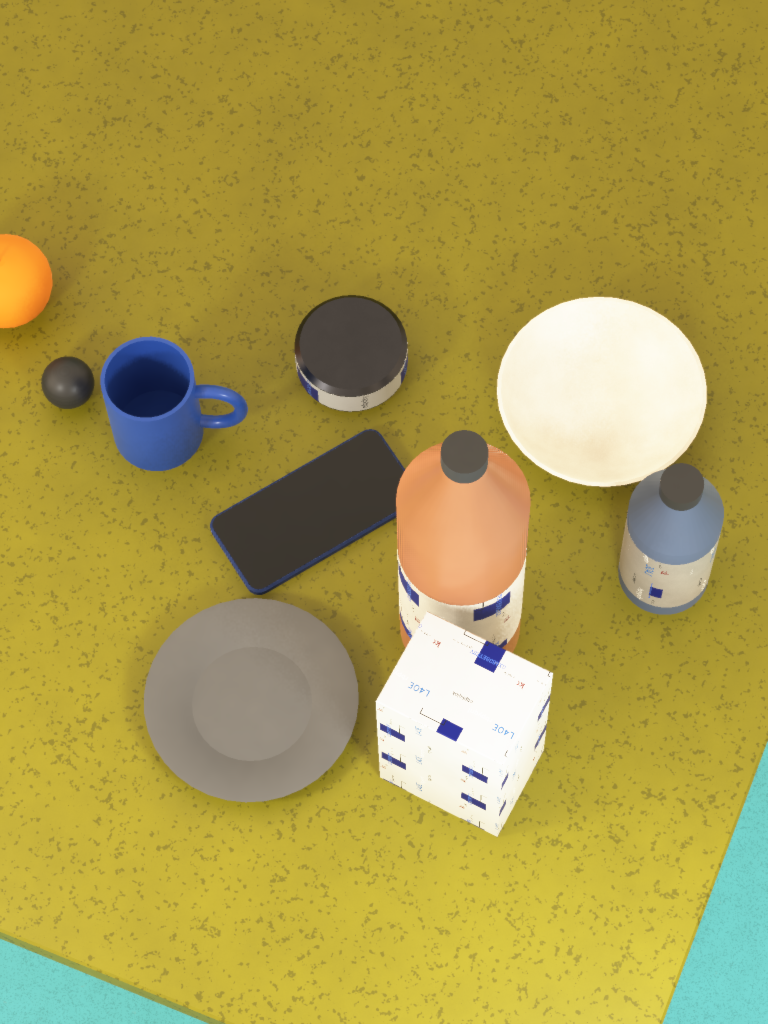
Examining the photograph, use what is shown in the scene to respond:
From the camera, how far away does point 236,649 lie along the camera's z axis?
6.591 ft

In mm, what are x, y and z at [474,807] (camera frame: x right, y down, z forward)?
(63, 206, 1919)

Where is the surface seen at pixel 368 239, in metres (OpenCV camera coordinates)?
(-0.012, -0.212, 2.143)

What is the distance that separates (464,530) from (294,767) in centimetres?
28.5

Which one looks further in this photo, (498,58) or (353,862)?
(498,58)

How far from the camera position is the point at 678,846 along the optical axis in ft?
6.400

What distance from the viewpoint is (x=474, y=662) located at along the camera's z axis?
1.827 meters

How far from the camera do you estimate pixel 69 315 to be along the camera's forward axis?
6.959 ft

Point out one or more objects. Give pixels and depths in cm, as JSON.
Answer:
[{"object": "ball", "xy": [67, 382], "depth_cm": 205.7}, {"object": "phone", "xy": [310, 512], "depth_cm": 204.5}]

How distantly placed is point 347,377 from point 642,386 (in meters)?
0.224

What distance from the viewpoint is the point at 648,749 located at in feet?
6.492

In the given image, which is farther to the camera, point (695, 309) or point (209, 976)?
point (695, 309)

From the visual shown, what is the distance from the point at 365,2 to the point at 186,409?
424 mm

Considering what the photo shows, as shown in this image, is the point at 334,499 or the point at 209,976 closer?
the point at 209,976

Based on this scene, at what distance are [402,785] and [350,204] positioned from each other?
47.7 cm

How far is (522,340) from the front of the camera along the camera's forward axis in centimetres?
206.8

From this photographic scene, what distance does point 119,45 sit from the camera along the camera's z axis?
7.266ft

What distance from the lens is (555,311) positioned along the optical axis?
2.074 meters
